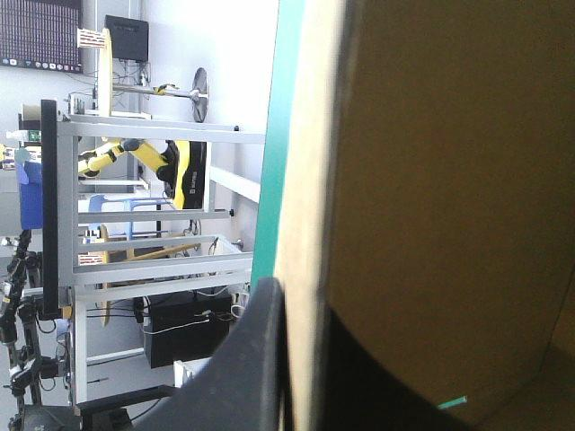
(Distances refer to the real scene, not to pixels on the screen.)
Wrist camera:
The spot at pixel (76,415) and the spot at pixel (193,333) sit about 1.3 meters from each other.
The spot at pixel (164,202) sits 4.3 meters from the camera.
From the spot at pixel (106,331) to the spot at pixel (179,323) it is 0.8 meters.
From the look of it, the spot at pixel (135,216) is 3.5 meters from the camera.
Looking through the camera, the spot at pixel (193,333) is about 3.1 meters away.
